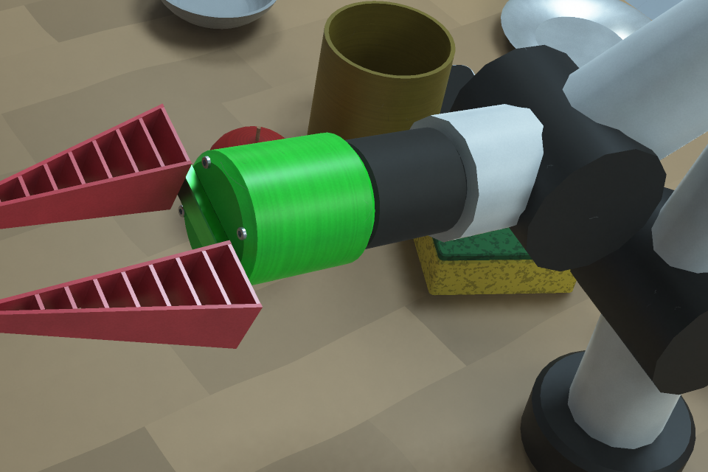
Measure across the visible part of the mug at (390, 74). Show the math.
True span ≈ 8.5 cm
Endpoints: (319, 63), (446, 84)
Apparent span = √((446 - 319)² + (84 - 63)²) = 129 px
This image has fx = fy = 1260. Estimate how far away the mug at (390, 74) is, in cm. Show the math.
Depth = focal length × true span / apparent span = 1260 × 8.5 / 129 = 83.0 cm
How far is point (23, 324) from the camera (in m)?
0.435
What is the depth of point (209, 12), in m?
1.000
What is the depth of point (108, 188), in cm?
47.2
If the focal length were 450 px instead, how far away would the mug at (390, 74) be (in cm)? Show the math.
Depth = focal length × true span / apparent span = 450 × 8.5 / 129 = 29.7 cm
